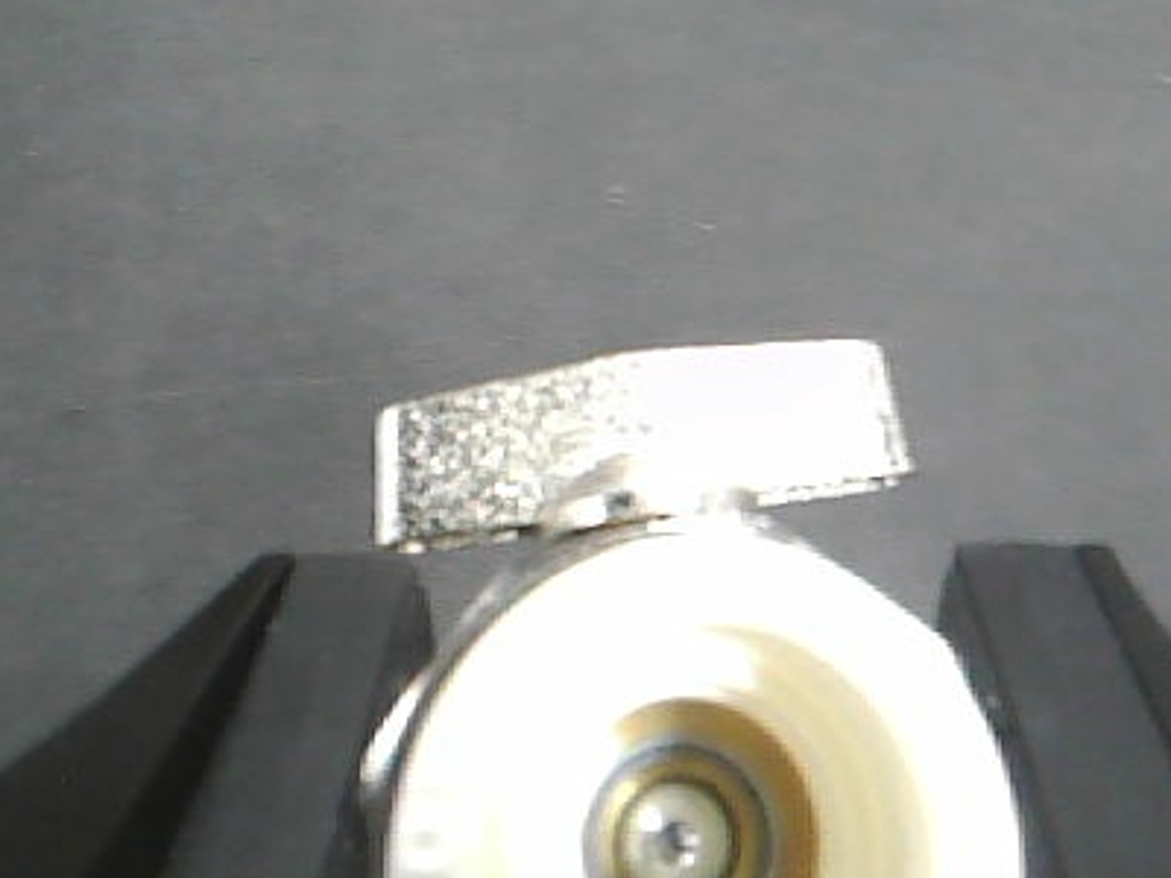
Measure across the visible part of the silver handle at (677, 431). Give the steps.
Real size ≈ 5.2 cm
Edges: (376, 472), (895, 403)
Size in pixels = √((895 − 376)² + (472 − 403)²) = 524 px
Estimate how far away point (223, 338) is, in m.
0.525
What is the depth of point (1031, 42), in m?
0.612
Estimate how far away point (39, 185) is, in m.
0.560
